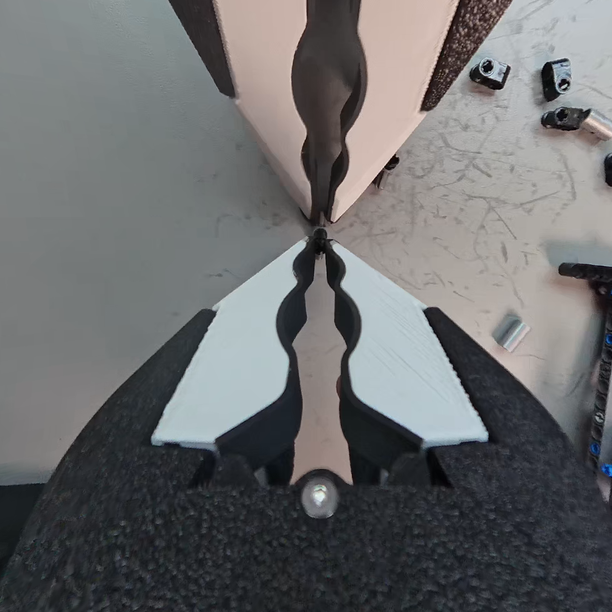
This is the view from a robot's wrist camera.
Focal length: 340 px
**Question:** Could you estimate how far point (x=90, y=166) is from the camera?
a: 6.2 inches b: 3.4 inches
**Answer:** a

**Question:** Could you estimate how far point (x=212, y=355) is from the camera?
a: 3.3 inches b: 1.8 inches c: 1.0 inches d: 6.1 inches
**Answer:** a

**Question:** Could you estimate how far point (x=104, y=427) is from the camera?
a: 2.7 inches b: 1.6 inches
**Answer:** a

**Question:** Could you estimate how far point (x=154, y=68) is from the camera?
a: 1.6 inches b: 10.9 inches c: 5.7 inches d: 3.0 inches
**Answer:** c

